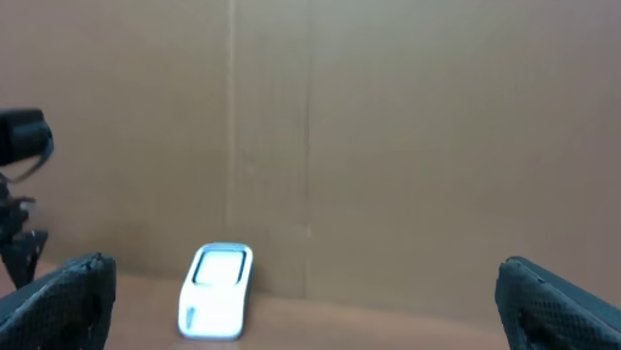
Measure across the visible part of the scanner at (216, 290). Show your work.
Physical span: about 9.6 cm
Edges: (180, 288), (248, 293)
Span in pixels = sqrt((248 - 180)^2 + (293 - 288)^2) = 68 px
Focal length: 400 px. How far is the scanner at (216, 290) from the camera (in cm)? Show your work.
Distance = focal length * physical span / span in pixels = 400 * 9.6 / 68 = 56.5 cm
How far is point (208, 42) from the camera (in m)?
0.677
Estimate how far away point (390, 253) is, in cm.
62.1
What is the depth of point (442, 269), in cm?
60.2
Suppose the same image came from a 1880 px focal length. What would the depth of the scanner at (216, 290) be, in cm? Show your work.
Distance = focal length * physical span / span in pixels = 1880 * 9.6 / 68 = 265.4 cm
